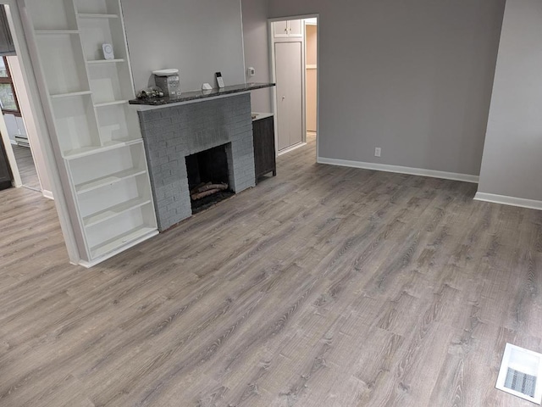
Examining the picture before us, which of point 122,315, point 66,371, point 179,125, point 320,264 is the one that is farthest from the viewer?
point 179,125

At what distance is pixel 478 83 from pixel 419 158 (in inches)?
43.7

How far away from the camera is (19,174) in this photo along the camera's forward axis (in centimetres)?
537

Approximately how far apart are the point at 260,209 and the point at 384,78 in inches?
95.9

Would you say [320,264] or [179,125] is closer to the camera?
[320,264]

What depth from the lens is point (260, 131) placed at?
199 inches

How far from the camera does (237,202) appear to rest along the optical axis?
4.57 metres

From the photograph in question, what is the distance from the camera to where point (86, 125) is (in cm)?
328

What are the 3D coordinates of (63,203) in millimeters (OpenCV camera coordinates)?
(-1718, -4, 3227)

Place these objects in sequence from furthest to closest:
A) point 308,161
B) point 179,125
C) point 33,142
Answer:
point 308,161 → point 33,142 → point 179,125

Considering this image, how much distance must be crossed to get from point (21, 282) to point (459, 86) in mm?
4933

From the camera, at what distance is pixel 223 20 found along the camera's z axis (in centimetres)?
430

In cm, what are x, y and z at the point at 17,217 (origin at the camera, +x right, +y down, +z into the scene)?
(-286, 16, 439)

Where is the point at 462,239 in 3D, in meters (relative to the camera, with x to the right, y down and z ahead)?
(1.71, 0.32, 3.46)

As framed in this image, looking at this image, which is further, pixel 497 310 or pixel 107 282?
pixel 107 282

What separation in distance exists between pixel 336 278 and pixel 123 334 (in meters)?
1.55

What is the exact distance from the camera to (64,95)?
293cm

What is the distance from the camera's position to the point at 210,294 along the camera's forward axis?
2.86 m

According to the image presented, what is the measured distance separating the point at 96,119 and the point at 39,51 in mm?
617

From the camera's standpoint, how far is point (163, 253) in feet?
11.4

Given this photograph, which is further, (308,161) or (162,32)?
(308,161)

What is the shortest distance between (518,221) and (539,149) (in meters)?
0.76

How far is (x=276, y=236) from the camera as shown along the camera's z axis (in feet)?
12.1
